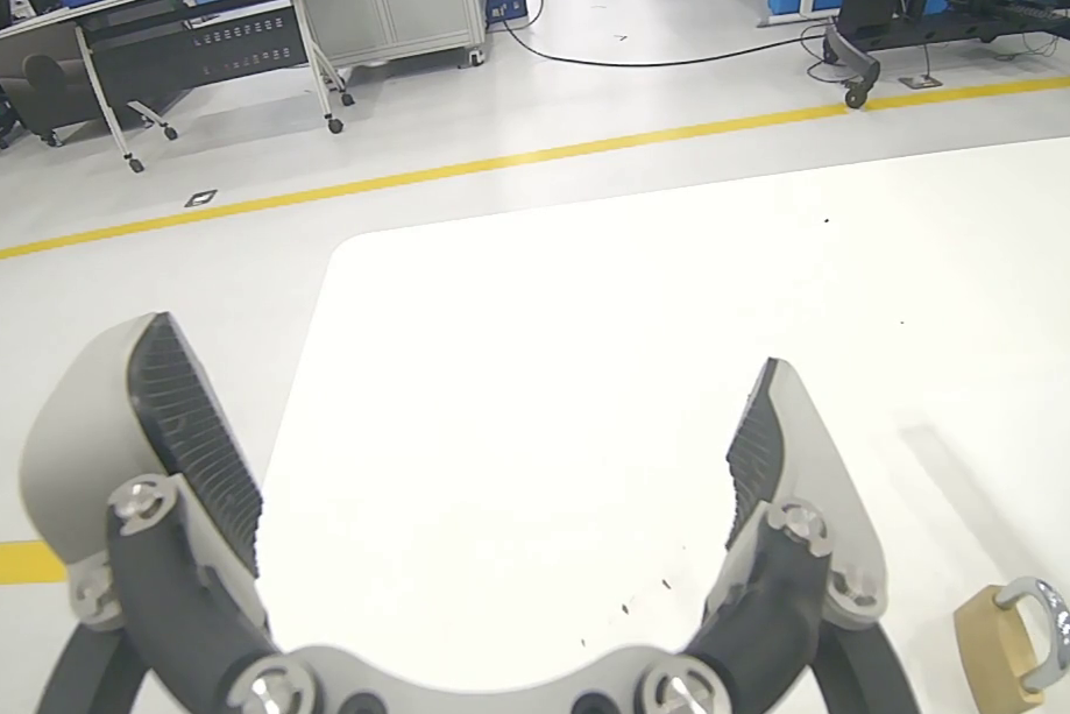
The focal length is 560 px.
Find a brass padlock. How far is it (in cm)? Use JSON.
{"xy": [997, 654], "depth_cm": 19.9}
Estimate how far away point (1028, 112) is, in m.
1.740
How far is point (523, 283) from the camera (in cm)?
43.1
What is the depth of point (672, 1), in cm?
323.0
